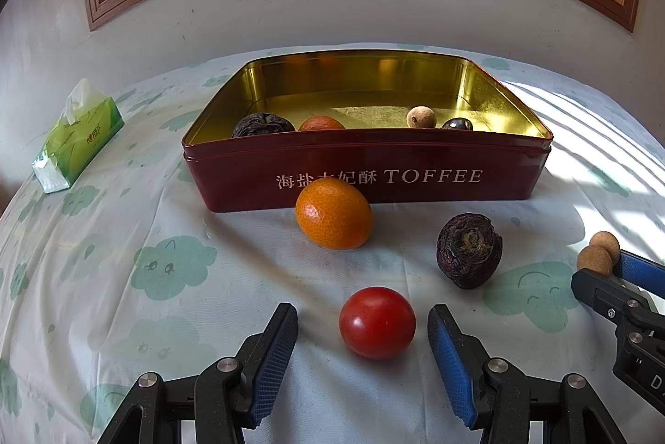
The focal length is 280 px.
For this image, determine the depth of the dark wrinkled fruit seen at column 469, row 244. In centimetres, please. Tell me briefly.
12.9 centimetres from the camera.

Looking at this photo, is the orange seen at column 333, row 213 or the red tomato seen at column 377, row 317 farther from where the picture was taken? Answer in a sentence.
The orange is the farther one.

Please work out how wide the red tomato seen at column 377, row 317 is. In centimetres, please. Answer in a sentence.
My estimate is 2.9 centimetres.

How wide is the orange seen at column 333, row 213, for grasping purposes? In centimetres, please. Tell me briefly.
Roughly 3.9 centimetres.

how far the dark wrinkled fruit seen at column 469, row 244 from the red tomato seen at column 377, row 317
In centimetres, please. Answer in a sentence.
That's roughly 6.0 centimetres.

